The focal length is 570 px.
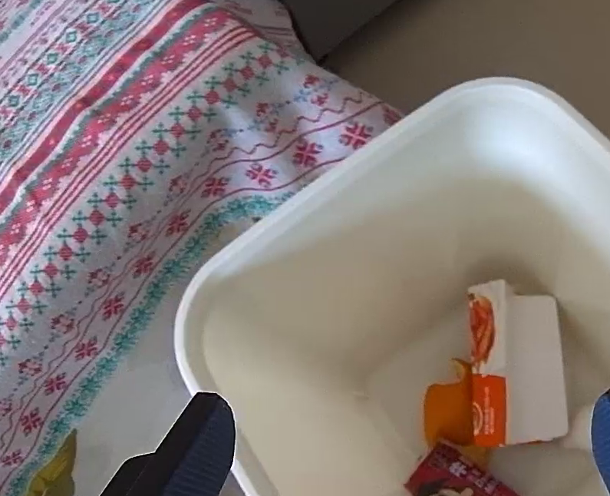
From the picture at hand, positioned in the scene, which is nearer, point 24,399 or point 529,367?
point 24,399

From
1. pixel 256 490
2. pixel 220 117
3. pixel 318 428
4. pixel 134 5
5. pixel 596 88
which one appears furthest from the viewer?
pixel 596 88

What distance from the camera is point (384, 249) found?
1.103 ft

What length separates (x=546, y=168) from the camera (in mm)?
283

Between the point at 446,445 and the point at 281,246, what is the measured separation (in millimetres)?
239

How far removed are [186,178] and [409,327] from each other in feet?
0.79

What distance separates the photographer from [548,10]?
22.90 inches

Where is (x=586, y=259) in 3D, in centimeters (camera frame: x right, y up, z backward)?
(16.6, -0.7, -31.2)

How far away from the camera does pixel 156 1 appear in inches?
11.95

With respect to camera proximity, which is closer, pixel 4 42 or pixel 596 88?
pixel 4 42

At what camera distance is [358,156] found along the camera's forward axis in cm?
27.5

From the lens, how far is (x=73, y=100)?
0.29 metres

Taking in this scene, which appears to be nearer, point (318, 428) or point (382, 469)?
point (318, 428)

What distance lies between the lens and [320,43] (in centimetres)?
58.3

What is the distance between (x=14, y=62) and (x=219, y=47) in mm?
178

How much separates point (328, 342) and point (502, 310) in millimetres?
128

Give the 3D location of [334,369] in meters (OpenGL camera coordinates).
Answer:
(0.020, -0.090, -0.422)

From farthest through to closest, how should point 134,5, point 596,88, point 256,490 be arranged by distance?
point 596,88 → point 134,5 → point 256,490

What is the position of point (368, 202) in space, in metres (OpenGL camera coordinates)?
(0.033, 0.024, -0.295)

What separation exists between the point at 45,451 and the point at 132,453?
0.08 metres

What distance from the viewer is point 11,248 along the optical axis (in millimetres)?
265

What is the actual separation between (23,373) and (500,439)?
303 mm

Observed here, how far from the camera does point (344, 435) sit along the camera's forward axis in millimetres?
379
